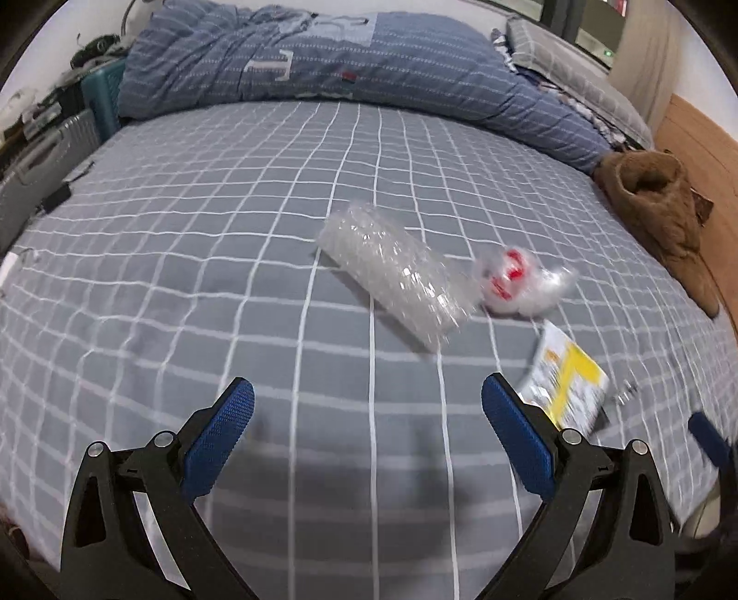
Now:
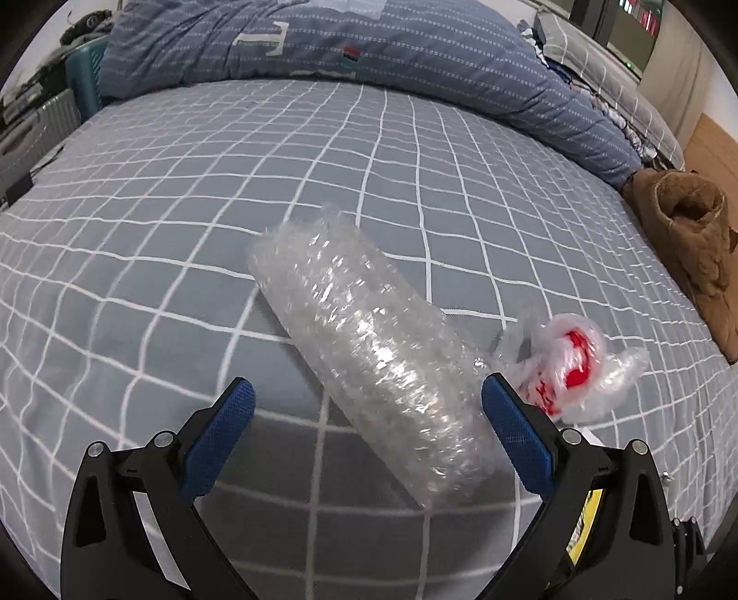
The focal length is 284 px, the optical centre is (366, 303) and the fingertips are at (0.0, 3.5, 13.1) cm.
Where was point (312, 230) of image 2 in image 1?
[348, 213]
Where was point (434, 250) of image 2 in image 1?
[427, 224]
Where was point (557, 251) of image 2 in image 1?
[518, 223]
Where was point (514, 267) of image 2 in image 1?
[483, 232]
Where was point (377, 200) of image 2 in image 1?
[385, 195]
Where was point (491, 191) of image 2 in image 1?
[468, 184]
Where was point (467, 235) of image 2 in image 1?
[449, 214]
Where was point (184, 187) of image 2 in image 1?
[244, 190]
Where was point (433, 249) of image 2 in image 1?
[426, 223]
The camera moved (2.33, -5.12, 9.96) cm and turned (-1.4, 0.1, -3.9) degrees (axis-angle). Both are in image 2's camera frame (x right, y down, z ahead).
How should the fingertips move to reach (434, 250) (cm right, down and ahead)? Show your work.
In image 1: (427, 224)
Lens distortion: too large to triangulate
Depth ~ 19.4 cm
Right of the camera ~ 4.8 cm
Down from the camera ~ -3.8 cm
From the fingertips = (right, down, depth) - fingertips = (4.8, -3.8, 19.4) - (0.0, 3.5, 13.1) = (4.8, -7.3, 6.3) cm
Would the fingertips close on that exact spot? no
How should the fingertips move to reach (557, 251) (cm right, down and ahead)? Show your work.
In image 1: (518, 223)
Lens distortion: too large to triangulate
Depth ~ 23.3 cm
Right of the camera ~ 19.1 cm
Down from the camera ~ -5.2 cm
From the fingertips = (right, down, depth) - fingertips = (19.1, -5.2, 23.3) - (0.0, 3.5, 13.1) = (19.1, -8.7, 10.2) cm
Would the fingertips close on that exact spot? no
